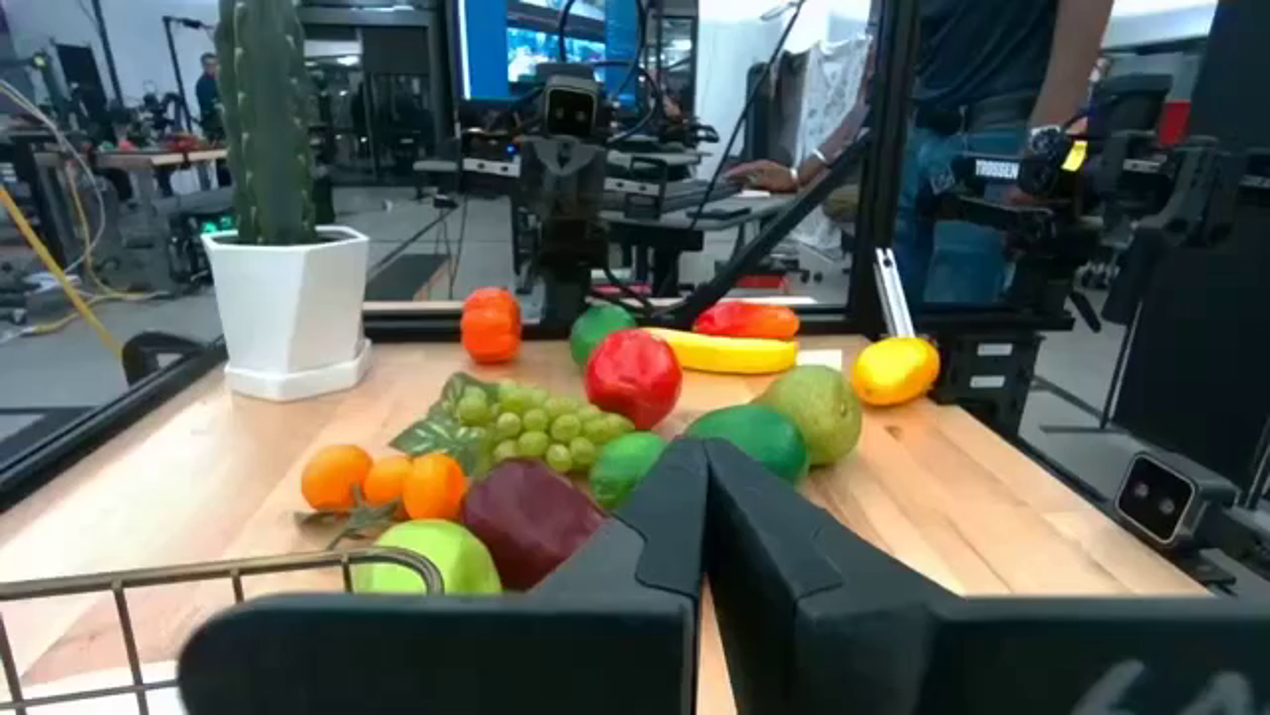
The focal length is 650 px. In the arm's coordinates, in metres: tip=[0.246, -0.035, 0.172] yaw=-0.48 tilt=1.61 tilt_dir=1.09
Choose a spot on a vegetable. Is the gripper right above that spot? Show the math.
Vegetable: at (632, 366)
Going straight down, the gripper lands: below the picture
Error right in the picture ≈ -0.017 m
Error up in the picture ≈ 0.381 m
Picture right, in the arm's axes = (cos(yaw), sin(yaw)) = (cos(-0.48), sin(-0.48)) = (0.887, -0.462)
Picture up, in the arm's axes = (-sin(yaw), cos(yaw)) = (0.462, 0.887)
Move = error right * picture right + error up * picture up = -0.017 * (0.887, -0.462) + 0.381 * (0.462, 0.887) = (0.161, 0.346) m
Goal = tip + move = (0.246, -0.035) + (0.161, 0.346) = (0.407, 0.311) m
Length of the move = sqrt(0.161^2 + 0.346^2) = 0.382 m
Lined up (within 0.02 m)? 0.382 >= 0.02, so no
